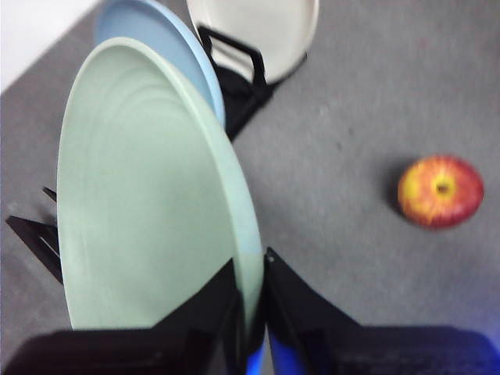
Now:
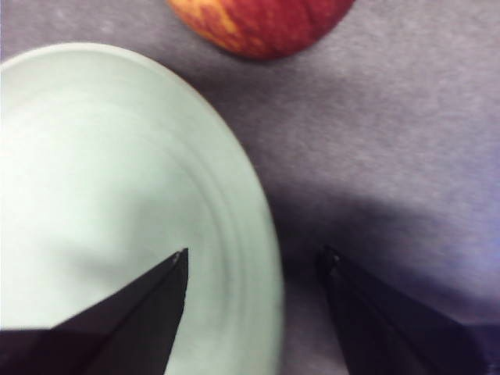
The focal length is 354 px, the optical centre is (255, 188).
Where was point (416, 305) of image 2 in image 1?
on the gripper
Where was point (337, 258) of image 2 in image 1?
on the gripper
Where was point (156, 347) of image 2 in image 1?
on the gripper
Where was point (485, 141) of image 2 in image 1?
out of view
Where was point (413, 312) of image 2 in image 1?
on the gripper
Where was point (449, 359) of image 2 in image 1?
on the gripper
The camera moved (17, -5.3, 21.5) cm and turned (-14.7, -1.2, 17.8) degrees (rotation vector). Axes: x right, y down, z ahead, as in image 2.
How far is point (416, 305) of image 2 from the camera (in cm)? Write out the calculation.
Match in image 1: it moves with the camera, so can't triangulate
Depth: about 8.8 cm
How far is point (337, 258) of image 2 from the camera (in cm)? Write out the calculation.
Match in image 1: it moves with the camera, so can't triangulate
Depth: about 12.0 cm
